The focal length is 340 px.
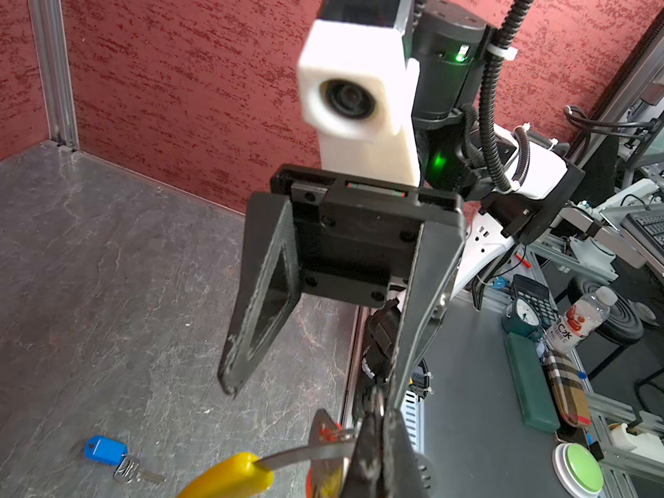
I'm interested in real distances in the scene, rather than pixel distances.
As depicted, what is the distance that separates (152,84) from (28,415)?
57.0cm

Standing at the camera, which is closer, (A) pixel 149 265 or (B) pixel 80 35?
(A) pixel 149 265

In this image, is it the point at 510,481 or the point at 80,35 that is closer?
the point at 510,481

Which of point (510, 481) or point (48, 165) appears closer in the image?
point (510, 481)

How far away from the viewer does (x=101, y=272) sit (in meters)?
0.623

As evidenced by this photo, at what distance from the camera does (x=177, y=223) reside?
2.443ft

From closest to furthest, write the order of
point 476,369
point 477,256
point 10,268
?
point 477,256, point 10,268, point 476,369

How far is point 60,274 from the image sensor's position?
0.601m

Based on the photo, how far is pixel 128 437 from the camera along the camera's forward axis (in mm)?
477

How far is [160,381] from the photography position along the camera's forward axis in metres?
0.532

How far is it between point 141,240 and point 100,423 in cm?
30.7

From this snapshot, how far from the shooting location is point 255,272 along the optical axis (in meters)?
0.151

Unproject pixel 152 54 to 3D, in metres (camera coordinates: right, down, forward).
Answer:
(-0.341, -0.356, 0.714)

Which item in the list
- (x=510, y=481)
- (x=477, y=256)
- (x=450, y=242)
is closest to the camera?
(x=450, y=242)

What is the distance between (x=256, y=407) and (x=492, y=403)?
441mm

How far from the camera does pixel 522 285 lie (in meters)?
0.914

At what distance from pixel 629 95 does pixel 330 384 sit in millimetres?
714

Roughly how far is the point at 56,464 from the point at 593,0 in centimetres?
95.6

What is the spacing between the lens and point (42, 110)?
31.15 inches

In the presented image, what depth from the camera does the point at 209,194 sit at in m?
0.887

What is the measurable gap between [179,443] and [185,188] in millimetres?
569

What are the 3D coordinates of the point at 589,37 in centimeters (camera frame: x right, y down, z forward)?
(45.0, -34.5, 52.6)

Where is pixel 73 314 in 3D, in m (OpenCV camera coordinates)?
(-0.366, 0.086, 0.564)
